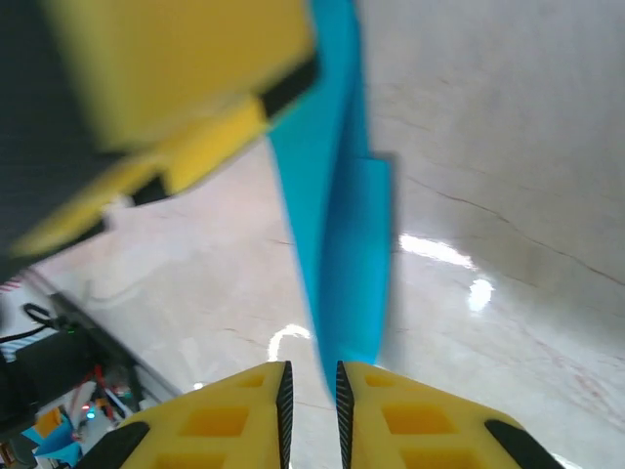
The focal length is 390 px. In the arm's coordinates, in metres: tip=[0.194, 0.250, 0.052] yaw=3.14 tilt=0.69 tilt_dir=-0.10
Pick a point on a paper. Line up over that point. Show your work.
Paper: at (337, 215)
Going straight down, the gripper lands at: (407, 296)
Gap right in the image ≈ -0.027 m
Gap up in the image ≈ 0.024 m
Image right, in the arm's axes = (cos(yaw), sin(yaw)) = (cos(3.14), sin(3.14)) = (-1.000, 0.002)
Image up, in the arm's axes = (-sin(yaw), cos(yaw)) = (-0.002, -1.000)
Move = gap right × image right + gap up × image up = -0.027 × (-1.000, 0.002) + 0.024 × (-0.002, -1.000) = (0.027, -0.024) m
New position = tip + move = (0.194, 0.250) + (0.027, -0.024) = (0.221, 0.226) m
Length of the move = √(0.027² + (-0.024)²) = 0.036 m
Lined up to begin with (within 0.02 m)? 0.036 ≥ 0.02, so no
